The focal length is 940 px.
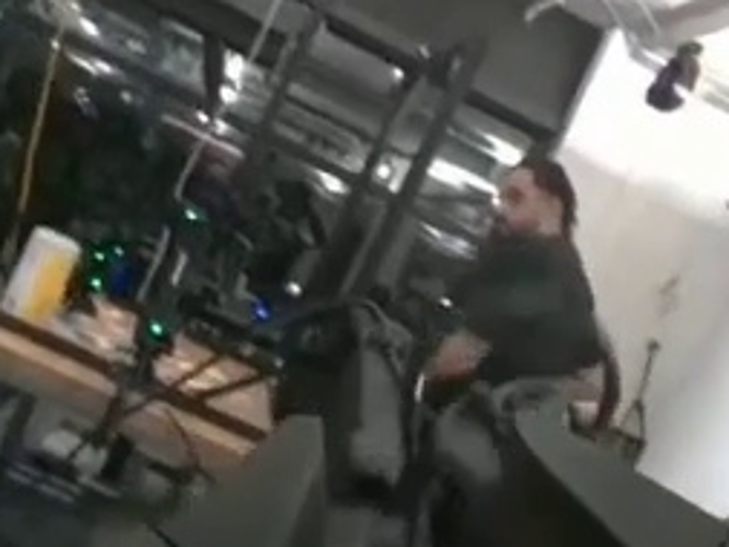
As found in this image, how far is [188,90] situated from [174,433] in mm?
3151

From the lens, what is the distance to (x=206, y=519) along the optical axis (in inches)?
3.00

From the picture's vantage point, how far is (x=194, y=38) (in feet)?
15.58

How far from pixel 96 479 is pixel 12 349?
139.6 cm

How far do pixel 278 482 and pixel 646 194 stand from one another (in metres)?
5.15

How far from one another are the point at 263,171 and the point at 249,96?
1.316ft

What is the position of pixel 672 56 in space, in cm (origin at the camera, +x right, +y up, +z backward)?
(155.6, 109.9, -477.3)

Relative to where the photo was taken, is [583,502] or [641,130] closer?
[583,502]

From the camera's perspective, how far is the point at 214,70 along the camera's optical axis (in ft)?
15.64

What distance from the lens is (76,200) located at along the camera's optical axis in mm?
4597

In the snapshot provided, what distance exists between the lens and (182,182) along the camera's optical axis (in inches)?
184.28

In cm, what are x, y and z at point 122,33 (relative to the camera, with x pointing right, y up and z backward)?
(-122.1, 120.9, -467.5)

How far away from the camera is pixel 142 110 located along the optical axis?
4675 millimetres

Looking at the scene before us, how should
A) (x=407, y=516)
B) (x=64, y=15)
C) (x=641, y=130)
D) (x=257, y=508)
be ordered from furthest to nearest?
(x=641, y=130) > (x=64, y=15) > (x=407, y=516) > (x=257, y=508)

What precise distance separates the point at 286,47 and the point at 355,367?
174.80 inches

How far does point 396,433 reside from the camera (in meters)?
0.55

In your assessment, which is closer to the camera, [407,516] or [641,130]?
[407,516]

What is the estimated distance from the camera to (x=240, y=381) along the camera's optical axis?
232.1 centimetres

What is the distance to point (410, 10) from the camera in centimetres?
500.4

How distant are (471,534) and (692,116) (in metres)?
4.98

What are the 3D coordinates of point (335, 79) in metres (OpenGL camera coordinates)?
(-0.155, 1.019, -4.917)

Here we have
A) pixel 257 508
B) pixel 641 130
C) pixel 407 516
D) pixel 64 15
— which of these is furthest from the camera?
pixel 641 130

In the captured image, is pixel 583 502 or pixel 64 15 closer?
pixel 583 502
